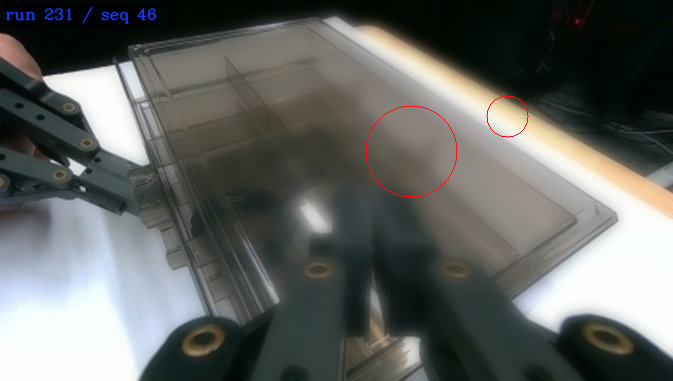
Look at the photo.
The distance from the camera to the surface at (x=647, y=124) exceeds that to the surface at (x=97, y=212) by 52.4 inches.
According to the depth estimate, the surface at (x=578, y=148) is 13.6 inches from the camera.
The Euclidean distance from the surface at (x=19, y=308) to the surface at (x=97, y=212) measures 2.9 inches.
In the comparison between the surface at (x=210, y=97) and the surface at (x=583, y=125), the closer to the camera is the surface at (x=210, y=97).
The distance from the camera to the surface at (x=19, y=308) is 7.8 inches.
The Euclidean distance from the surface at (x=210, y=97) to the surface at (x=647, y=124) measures 80.4 inches.
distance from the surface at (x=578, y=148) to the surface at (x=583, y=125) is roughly 61.3 inches
